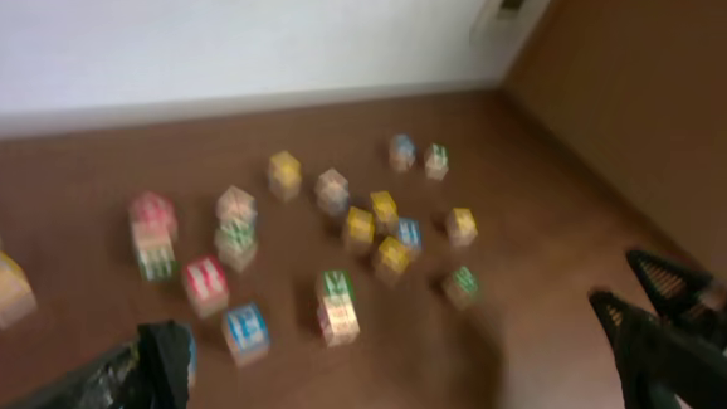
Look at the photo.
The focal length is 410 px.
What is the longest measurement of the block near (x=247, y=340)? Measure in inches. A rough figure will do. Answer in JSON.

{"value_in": 2}

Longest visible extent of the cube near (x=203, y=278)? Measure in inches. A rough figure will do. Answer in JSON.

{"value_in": 2}

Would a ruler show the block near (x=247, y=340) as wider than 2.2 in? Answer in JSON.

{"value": false}

